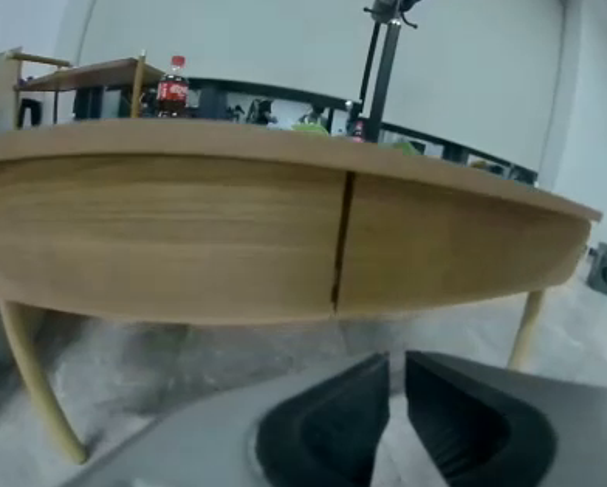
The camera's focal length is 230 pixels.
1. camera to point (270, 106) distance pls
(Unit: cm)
127.4 cm.
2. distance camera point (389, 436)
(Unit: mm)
326 mm.
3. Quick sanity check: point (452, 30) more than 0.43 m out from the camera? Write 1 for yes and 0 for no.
1
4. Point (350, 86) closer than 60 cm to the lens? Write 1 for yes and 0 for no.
0
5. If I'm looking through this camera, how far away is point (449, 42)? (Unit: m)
0.978 m.
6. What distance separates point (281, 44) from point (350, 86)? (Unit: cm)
43.1 cm.
